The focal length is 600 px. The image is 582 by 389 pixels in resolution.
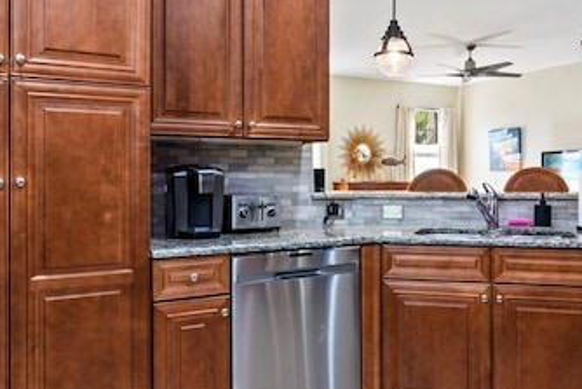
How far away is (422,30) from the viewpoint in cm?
631

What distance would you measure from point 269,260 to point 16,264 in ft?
2.99

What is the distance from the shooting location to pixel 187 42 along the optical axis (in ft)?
8.54

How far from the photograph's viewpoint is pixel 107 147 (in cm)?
219

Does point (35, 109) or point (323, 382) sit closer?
point (35, 109)

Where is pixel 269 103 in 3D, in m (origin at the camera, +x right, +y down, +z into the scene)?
(-0.09, -0.42, 2.76)

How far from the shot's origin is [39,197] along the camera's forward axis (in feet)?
6.83

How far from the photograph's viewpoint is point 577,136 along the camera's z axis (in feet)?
25.1

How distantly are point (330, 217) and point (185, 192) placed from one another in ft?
2.97

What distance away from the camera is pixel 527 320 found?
8.18ft

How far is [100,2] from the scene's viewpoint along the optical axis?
221 centimetres

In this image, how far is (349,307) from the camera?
266cm

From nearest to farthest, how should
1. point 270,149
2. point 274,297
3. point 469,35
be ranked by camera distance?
point 274,297 < point 270,149 < point 469,35

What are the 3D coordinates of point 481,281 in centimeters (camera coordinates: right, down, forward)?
(85, 39, 256)

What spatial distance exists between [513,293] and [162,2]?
1.94 metres

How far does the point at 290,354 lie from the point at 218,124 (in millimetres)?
1040

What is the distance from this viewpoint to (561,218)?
9.97 ft

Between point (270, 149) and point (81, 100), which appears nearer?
point (81, 100)

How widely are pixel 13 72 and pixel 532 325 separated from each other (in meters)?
2.22

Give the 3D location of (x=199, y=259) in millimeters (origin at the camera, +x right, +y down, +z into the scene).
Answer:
(-347, 250, 2347)

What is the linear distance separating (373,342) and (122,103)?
150 centimetres

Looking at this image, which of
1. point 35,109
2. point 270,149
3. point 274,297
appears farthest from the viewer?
point 270,149
